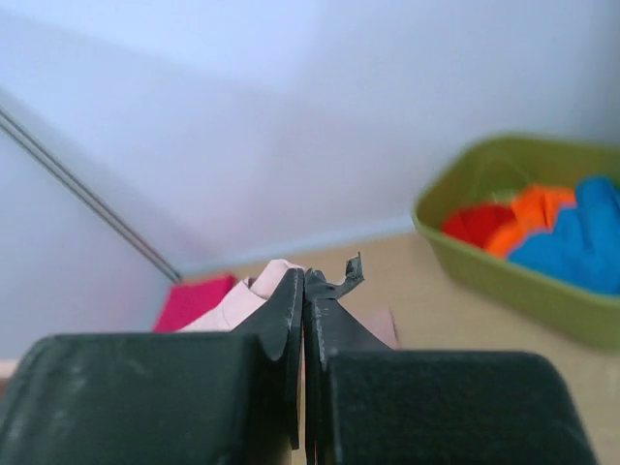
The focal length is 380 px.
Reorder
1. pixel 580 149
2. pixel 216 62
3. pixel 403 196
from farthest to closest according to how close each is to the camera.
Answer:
pixel 403 196, pixel 216 62, pixel 580 149

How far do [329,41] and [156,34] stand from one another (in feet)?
1.031

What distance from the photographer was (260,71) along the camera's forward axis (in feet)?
2.292

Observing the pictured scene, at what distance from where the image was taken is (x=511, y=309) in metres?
0.645

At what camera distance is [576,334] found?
0.548 meters

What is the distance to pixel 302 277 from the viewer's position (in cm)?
13.2

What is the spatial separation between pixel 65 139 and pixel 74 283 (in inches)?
13.67

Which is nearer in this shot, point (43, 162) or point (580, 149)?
point (580, 149)

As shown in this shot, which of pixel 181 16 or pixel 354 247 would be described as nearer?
pixel 181 16

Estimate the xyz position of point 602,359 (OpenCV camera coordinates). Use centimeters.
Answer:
(41.6, 18.3, 53.7)

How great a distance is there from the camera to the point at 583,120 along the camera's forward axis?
2.216 ft

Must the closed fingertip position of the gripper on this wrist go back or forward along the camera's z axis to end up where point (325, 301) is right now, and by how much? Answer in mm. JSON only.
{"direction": "back", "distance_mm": 42}

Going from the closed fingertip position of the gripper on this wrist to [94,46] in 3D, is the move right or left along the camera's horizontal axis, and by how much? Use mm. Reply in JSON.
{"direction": "left", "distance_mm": 409}

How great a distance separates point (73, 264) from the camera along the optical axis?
93.8 cm

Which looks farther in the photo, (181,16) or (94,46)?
(94,46)

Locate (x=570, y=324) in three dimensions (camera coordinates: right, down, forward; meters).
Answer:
(0.366, 0.130, 0.532)

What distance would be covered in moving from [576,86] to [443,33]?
25.1cm

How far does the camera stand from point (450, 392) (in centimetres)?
3.2

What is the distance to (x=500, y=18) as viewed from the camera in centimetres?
58.2

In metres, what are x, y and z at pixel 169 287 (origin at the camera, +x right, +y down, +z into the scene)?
(-0.450, 0.174, 1.196)

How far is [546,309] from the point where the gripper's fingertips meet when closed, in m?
0.531

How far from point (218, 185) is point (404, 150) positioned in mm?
443

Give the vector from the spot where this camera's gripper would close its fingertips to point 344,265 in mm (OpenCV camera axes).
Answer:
(80, 61, 742)

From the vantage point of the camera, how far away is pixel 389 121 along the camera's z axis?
73.3 cm

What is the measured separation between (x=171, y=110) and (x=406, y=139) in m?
0.486

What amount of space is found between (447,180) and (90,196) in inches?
34.92

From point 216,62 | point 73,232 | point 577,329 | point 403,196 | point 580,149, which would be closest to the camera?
point 577,329
